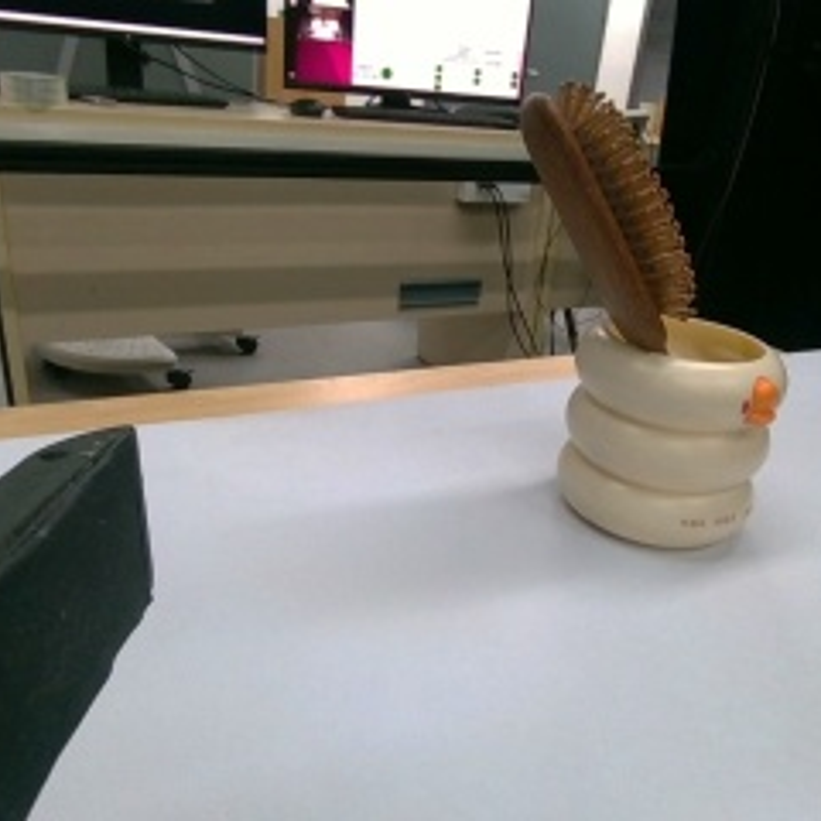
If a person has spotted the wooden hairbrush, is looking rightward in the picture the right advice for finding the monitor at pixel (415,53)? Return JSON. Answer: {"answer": "no"}
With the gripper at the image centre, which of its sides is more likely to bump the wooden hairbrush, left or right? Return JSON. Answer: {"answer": "right"}
